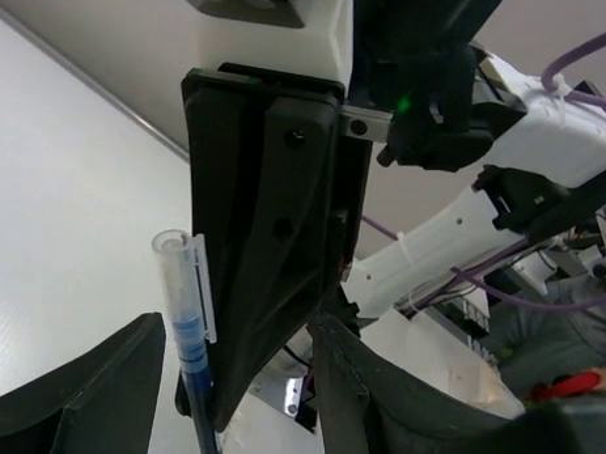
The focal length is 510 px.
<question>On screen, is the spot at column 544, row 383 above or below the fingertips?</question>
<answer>below</answer>
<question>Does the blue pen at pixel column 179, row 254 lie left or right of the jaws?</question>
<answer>left</answer>
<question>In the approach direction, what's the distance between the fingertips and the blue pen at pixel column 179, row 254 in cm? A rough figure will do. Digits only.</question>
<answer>1</answer>
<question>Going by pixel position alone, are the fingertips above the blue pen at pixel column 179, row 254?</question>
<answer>no</answer>
